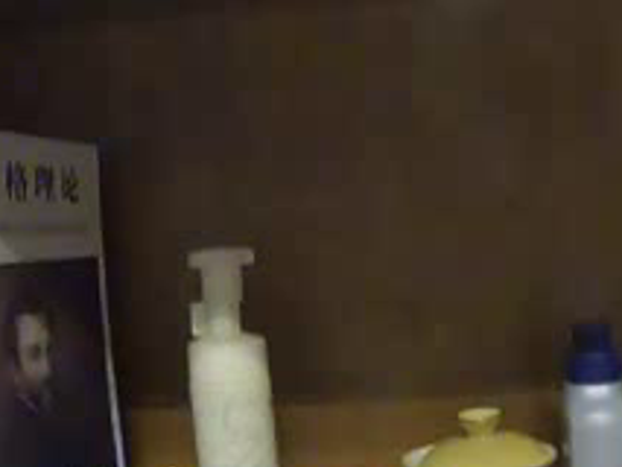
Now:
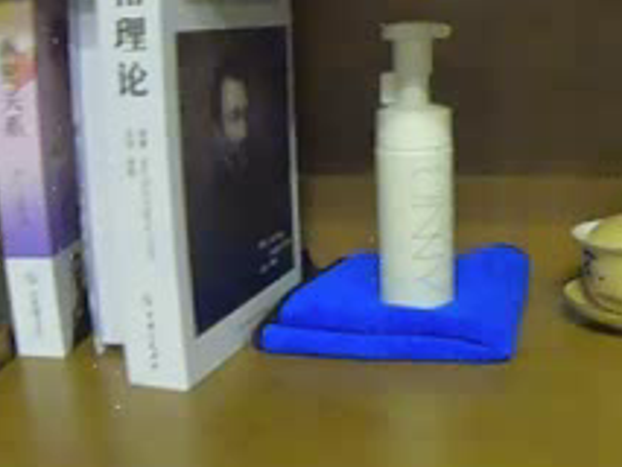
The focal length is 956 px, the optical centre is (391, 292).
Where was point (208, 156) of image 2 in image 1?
[2, 395]
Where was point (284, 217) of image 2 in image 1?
[105, 454]
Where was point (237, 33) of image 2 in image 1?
[35, 266]
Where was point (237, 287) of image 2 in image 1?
out of view
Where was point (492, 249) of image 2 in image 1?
out of view
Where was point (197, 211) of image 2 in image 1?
out of view
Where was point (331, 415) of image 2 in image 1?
out of view
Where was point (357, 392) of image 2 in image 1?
out of view
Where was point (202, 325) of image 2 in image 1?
out of view
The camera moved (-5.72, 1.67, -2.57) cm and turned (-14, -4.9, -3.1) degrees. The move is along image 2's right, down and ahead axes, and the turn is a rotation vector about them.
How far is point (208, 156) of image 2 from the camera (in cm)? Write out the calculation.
Match in image 1: (2, 395)
Lens distortion: too large to triangulate
Depth ≈ 47.5 cm
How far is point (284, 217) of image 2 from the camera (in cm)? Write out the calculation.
Match in image 1: (105, 454)
Lens distortion: too large to triangulate
Depth ≈ 57.8 cm
